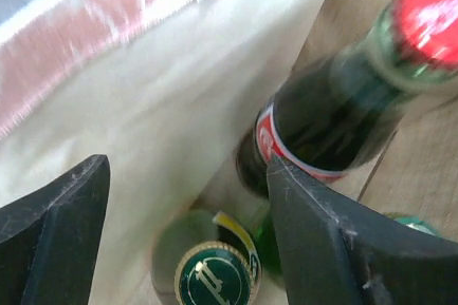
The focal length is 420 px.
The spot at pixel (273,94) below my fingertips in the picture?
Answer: no
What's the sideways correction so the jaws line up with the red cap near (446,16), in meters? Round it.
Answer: right by 0.07
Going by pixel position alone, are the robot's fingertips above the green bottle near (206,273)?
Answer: yes
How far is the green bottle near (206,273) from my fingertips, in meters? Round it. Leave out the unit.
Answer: 0.04
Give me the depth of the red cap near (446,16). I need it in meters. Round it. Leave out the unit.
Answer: 0.10
